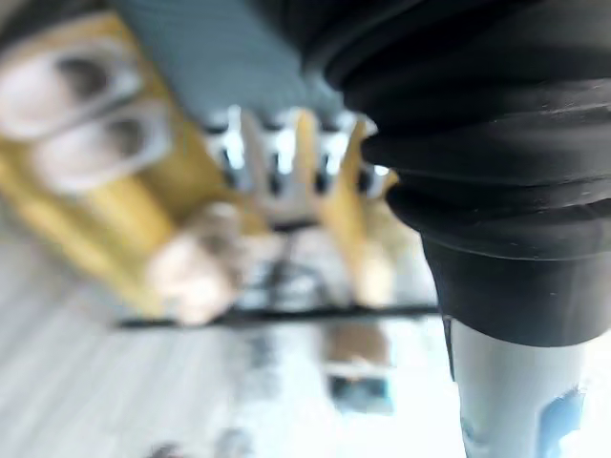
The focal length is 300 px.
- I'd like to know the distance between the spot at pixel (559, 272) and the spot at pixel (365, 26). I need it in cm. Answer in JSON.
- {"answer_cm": 7.3}
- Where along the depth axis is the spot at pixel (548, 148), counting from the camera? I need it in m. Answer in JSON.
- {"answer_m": 0.050}
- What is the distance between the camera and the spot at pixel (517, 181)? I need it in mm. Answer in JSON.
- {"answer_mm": 54}
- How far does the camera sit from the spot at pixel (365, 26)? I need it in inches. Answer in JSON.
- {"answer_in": 2.9}
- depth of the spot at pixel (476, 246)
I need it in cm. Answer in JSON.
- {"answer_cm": 6.1}
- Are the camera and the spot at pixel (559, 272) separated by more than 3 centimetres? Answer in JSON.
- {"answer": true}
